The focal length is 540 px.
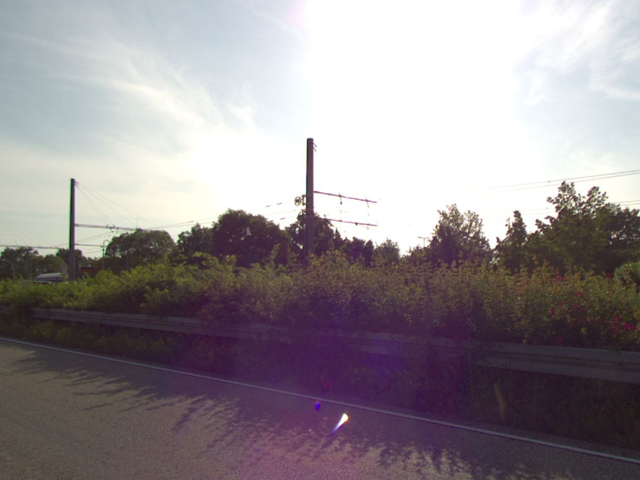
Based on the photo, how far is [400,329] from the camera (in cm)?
703

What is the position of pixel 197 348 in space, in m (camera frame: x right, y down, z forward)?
(-2.24, 1.94, 9.95)

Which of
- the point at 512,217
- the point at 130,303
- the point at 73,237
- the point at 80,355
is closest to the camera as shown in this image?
the point at 80,355

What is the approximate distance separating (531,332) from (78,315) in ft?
37.6

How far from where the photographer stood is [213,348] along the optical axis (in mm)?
9446

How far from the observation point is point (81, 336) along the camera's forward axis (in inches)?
497

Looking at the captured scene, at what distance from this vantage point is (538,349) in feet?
18.7

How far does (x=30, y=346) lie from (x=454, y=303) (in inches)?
422

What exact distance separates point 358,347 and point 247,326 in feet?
8.02

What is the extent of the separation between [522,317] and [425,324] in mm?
1156

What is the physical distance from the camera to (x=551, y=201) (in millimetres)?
50992

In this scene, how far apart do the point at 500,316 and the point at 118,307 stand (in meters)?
9.11

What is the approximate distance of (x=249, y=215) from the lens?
5363cm

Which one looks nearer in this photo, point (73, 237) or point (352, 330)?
point (352, 330)

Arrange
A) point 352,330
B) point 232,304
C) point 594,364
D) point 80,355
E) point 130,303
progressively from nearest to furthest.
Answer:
point 594,364 → point 352,330 → point 232,304 → point 80,355 → point 130,303

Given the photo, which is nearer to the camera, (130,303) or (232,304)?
(232,304)

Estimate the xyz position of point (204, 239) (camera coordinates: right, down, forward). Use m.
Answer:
(-13.04, -0.08, 62.38)

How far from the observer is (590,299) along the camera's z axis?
6.42m

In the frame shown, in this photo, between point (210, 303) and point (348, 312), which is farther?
point (210, 303)

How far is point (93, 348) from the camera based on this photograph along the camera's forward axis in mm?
11741

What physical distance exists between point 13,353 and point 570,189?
168 ft

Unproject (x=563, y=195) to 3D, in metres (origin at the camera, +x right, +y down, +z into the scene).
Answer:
(23.37, -4.13, 51.25)

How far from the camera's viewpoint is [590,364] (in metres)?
5.42
